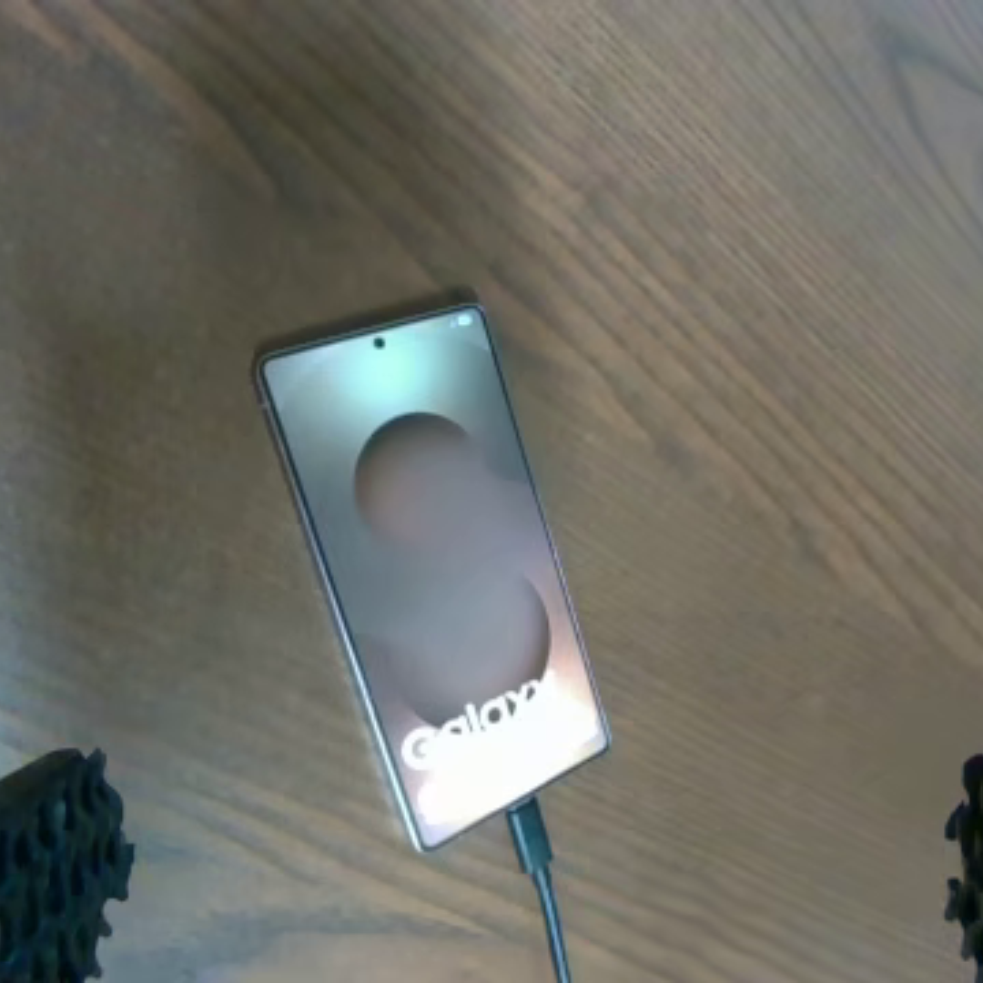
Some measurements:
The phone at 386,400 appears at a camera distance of 0.274m.
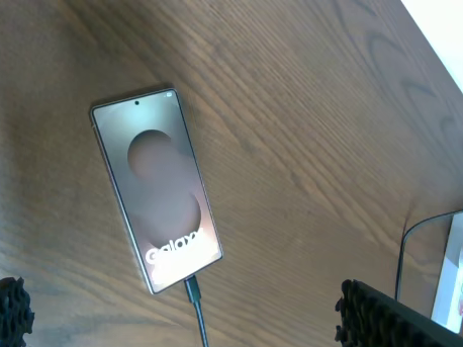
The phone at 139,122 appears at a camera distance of 0.266m.
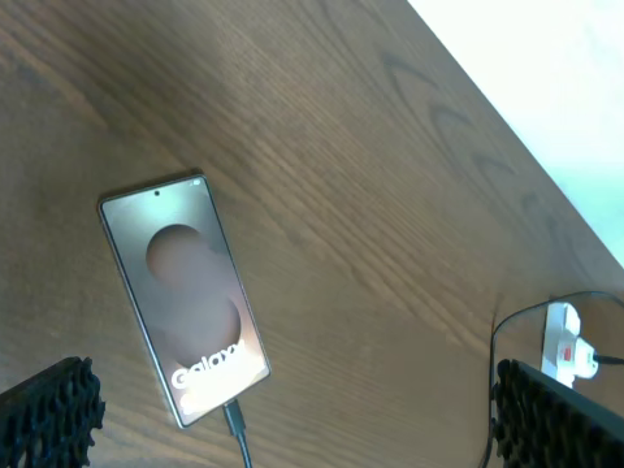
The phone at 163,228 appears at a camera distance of 0.287m.
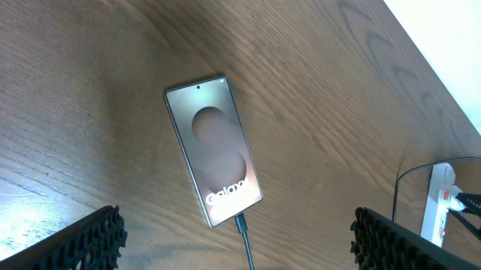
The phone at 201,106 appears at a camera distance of 0.272m.
